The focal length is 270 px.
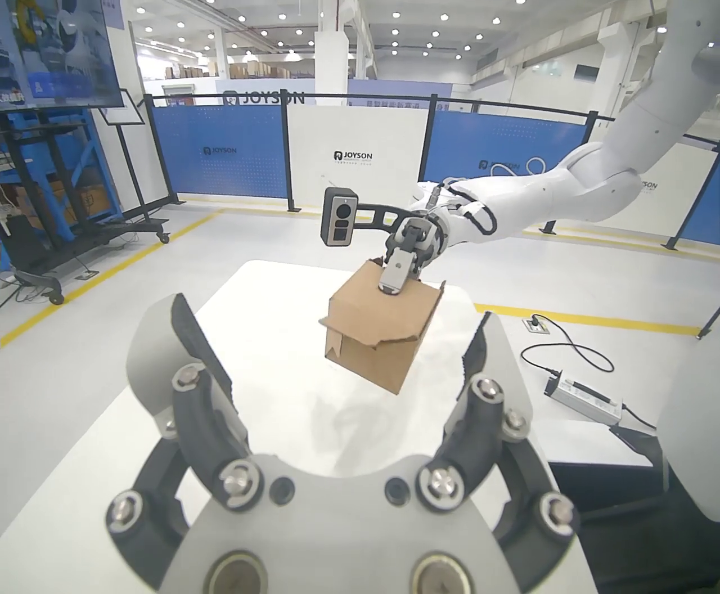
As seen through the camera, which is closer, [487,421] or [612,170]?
[487,421]

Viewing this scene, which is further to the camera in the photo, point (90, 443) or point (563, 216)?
point (563, 216)

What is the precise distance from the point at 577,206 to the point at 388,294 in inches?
14.52

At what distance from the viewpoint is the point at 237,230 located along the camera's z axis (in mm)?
2655

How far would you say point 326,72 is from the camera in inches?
136.68

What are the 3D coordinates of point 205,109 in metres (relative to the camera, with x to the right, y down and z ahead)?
(-1.460, -2.025, 2.712)

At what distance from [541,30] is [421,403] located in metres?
6.758

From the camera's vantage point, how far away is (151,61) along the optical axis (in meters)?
3.153

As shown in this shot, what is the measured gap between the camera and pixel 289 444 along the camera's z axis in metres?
0.340

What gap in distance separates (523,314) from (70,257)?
3129mm

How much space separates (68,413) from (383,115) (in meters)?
3.107

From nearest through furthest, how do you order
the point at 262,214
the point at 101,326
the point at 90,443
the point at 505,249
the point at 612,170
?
the point at 90,443 → the point at 612,170 → the point at 101,326 → the point at 505,249 → the point at 262,214

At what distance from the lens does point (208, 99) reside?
2901 millimetres

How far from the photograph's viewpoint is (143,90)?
8.745ft

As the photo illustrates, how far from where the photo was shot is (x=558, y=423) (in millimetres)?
668

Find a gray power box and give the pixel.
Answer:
(584,396)

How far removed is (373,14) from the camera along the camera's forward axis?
14.085 ft

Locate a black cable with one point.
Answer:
[572,345]

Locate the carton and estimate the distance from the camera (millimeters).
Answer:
(376, 331), 217 millimeters

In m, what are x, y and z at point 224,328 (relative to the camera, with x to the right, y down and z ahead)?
(-0.228, 0.050, 0.509)
